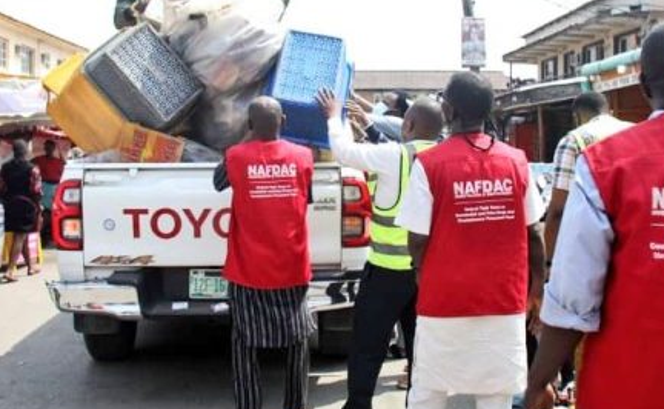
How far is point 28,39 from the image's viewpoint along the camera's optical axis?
33.2 m

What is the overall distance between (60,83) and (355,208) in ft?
7.78

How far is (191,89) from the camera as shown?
17.2 feet

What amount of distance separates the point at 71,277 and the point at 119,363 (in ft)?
4.36

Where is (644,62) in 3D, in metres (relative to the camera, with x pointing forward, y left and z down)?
(2.11, -0.89, -0.40)

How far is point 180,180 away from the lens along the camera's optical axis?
4.83 metres

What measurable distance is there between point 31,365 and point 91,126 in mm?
2077

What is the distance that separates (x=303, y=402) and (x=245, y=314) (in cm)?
71

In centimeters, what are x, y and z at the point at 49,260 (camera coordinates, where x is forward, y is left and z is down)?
(1198, 452, 89)

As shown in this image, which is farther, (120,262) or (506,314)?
(120,262)

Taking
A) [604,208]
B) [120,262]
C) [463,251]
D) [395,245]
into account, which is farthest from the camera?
[120,262]

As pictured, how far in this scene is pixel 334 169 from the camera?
495 centimetres

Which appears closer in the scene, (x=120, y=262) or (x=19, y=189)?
(x=120, y=262)

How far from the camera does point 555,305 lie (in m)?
2.10

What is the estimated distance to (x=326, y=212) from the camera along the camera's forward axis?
4950 mm

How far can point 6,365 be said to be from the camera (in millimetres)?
6020

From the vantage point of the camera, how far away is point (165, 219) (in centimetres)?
482

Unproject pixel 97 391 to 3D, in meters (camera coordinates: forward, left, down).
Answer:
(5.30, 1.64, 1.30)

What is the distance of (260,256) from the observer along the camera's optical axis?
4.25m

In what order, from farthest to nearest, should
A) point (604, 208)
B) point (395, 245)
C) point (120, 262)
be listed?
point (120, 262) → point (395, 245) → point (604, 208)

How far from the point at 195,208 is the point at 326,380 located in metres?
1.67

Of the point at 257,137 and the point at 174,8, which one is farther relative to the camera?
the point at 174,8

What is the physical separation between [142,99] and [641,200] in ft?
12.5
